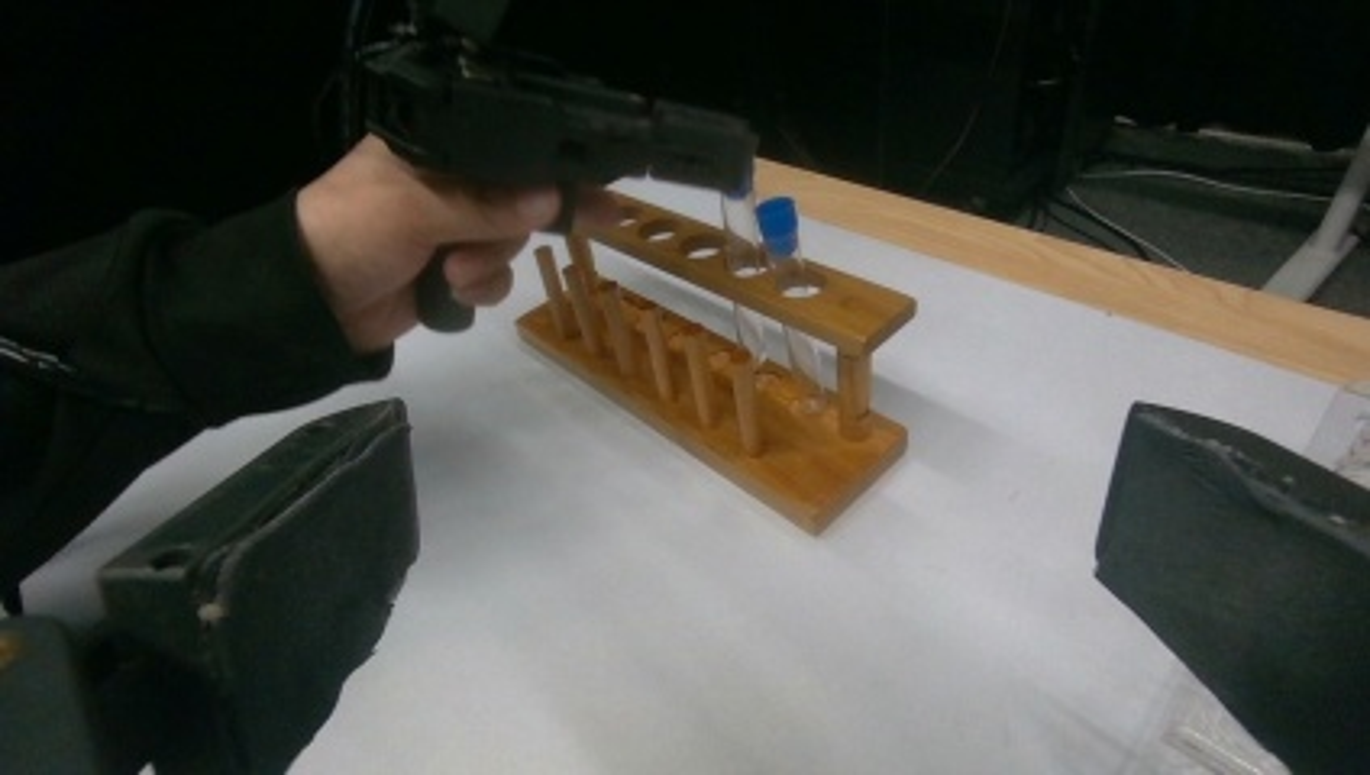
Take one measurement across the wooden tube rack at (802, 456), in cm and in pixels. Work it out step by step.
True size ≈ 19.4 cm
Opposite edges: (587, 233), (905, 444)
Size in pixels = √((905 - 587)² + (444 - 233)²) = 382 px
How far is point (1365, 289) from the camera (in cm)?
129.7
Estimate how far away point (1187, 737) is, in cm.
21.9
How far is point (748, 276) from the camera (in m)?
0.309
